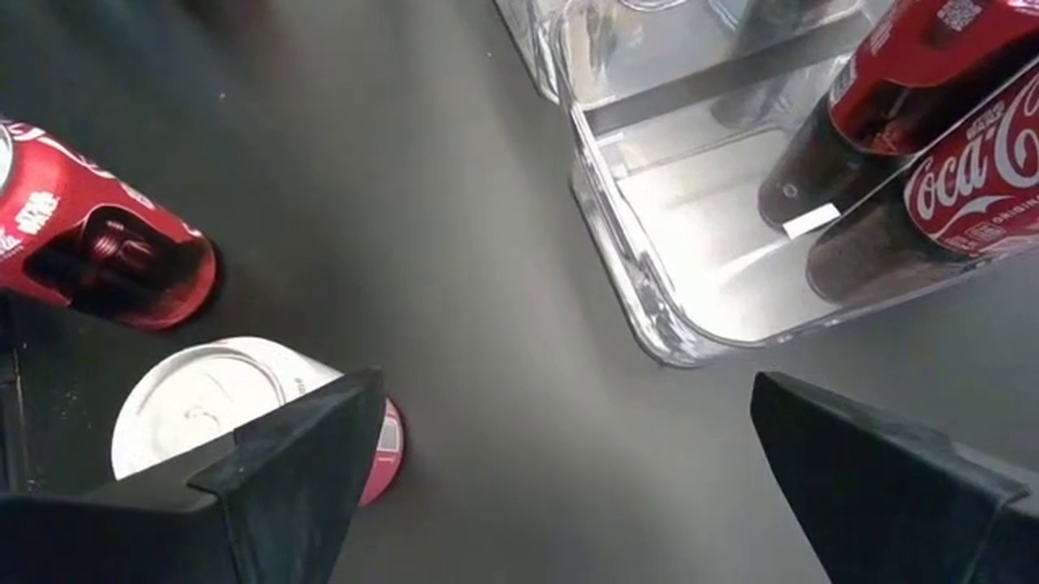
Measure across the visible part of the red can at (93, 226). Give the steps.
True size ≈ 6.1 cm
Edges: (46, 300), (121, 183)
Apparent size = √((121 - 46)² + (300 - 183)²) = 139 px
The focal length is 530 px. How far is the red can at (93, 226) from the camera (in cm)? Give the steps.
Depth = focal length × true size / apparent size = 530 × 6.1 / 139 = 23.3 cm
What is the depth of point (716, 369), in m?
0.277
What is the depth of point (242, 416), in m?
0.164
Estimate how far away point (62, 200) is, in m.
0.210
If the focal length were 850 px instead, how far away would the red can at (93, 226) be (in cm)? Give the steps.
Depth = focal length × true size / apparent size = 850 × 6.1 / 139 = 37.3 cm
